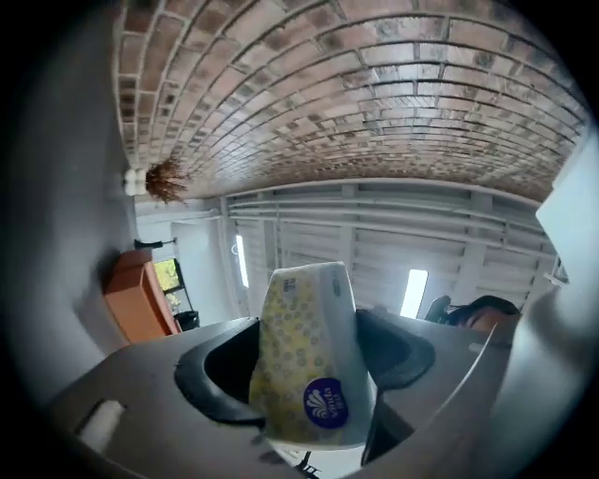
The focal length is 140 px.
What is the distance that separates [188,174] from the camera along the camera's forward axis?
3.197 feet

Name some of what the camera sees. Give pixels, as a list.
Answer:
- pack (314,365)
- box (141,296)
